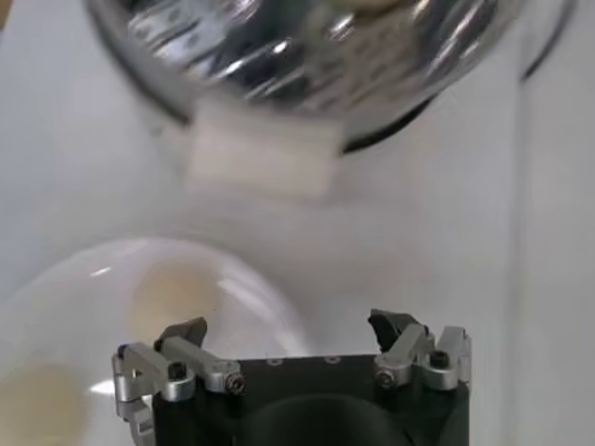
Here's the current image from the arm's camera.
- Camera distance of the surface at x=242, y=27?
a. 17.6 cm b. 28.8 cm c. 10.7 cm
- b
- Compared with the surface at x=137, y=201, is the surface at x=17, y=298 closer to the camera?
a. Yes b. No
- a
- Along the viewing direction, how far away is the surface at x=575, y=26?
a. 113.3 cm b. 56.7 cm c. 28.3 cm d. 226.4 cm
- b
- Which one is closer to the lens, the surface at x=249, y=298 or the surface at x=533, y=411, in this image?
a. the surface at x=533, y=411 b. the surface at x=249, y=298
- b
- How far does the surface at x=4, y=55 lie from the point of view of this shot?
a. 347.9 cm b. 168.2 cm c. 39.3 cm d. 81.3 cm
- c
- Could you tell me how far apart the surface at x=249, y=298 and the surface at x=17, y=298 really are?
a. 20.7 cm b. 8.7 cm c. 13.4 cm
- a
